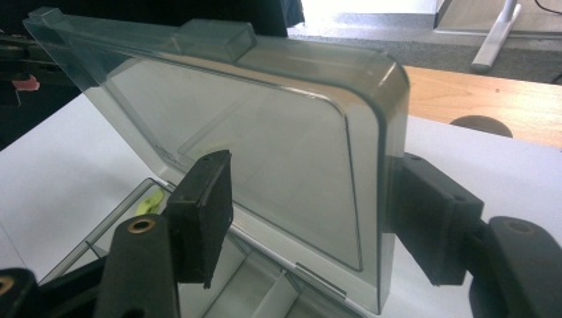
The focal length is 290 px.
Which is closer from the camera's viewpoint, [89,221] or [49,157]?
[89,221]

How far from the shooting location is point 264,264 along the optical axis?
0.206 meters

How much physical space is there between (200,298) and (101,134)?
0.949 ft

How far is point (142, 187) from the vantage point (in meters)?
0.235

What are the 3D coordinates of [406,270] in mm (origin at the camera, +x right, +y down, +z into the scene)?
(80, 71, 182)

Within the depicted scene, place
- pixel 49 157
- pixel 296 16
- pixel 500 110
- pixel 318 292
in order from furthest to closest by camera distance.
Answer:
pixel 296 16
pixel 49 157
pixel 500 110
pixel 318 292

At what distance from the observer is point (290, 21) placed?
173.1 cm

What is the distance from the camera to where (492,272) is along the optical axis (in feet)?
0.188

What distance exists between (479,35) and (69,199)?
1653mm

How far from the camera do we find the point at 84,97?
462 mm

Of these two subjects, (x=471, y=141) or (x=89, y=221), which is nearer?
(x=471, y=141)

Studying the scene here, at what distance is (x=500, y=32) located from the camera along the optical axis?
1.238 metres

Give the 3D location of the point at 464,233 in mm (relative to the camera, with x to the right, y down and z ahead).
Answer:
(43, 18, 67)

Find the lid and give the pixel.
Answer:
(265, 153)

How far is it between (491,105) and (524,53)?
1.266 metres

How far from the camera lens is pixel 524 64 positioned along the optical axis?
1140 mm

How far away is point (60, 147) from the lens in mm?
384

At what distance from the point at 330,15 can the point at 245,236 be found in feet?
5.876
